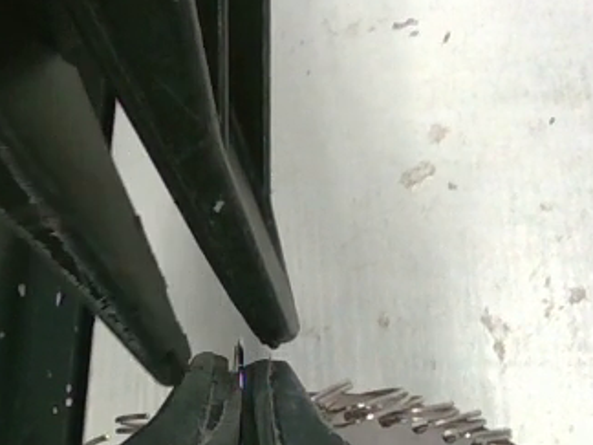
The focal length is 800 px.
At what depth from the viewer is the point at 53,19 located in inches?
6.02

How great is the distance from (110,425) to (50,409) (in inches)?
0.85

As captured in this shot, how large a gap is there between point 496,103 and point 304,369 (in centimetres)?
11.1

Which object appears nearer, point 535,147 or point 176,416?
point 176,416

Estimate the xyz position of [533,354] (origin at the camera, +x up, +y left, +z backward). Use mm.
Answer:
(-38, -68, -231)

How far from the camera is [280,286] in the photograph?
14.3 centimetres

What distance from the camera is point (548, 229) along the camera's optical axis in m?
0.249

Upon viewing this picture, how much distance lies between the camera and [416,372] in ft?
0.769

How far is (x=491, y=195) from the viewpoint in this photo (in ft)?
0.844

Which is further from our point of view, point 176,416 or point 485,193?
point 485,193

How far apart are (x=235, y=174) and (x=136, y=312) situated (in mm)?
30

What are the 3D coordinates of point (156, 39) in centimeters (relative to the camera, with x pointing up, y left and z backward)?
(2.7, 2.1, -11.7)

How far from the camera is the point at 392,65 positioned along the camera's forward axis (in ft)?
0.941

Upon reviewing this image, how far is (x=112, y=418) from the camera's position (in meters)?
0.243

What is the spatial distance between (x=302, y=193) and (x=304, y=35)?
0.066m

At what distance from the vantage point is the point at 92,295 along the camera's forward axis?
0.136 metres

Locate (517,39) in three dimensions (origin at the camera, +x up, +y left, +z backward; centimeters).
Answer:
(6.3, -7.6, -28.3)

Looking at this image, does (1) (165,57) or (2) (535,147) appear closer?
(1) (165,57)

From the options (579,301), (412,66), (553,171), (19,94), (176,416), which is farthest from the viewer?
(412,66)

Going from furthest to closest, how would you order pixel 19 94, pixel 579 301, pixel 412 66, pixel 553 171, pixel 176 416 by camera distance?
pixel 412 66, pixel 553 171, pixel 579 301, pixel 19 94, pixel 176 416

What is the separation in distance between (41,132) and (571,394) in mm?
164

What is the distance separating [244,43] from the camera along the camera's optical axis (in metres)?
0.165
